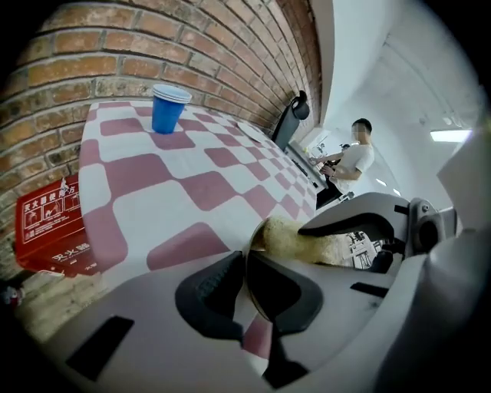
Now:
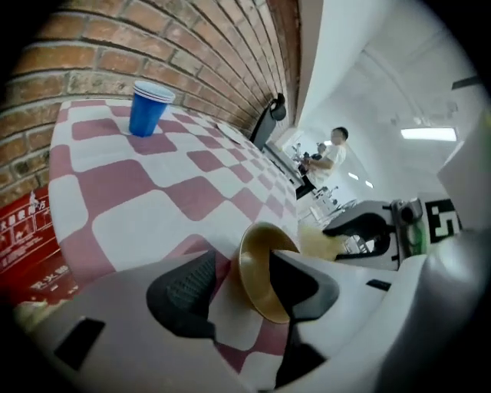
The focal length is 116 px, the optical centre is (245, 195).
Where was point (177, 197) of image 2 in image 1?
[190, 188]
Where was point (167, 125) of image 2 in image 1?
[188, 124]
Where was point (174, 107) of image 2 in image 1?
[195, 107]
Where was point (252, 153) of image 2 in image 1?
[272, 153]
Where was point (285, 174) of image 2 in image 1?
[308, 176]
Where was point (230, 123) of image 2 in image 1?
[252, 122]
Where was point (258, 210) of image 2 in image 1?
[271, 208]
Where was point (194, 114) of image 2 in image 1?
[215, 114]
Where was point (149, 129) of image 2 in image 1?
[169, 127]
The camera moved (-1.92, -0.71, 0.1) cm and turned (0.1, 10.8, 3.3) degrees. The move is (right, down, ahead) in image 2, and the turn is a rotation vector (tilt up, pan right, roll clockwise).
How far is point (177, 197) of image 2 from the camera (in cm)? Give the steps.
Same point in image 1: (190, 188)
Lens distortion: too large to triangulate
Depth ≈ 14.6 cm
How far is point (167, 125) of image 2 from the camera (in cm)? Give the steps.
Same point in image 1: (188, 124)
Lens distortion: too large to triangulate
Depth ≈ 23.5 cm
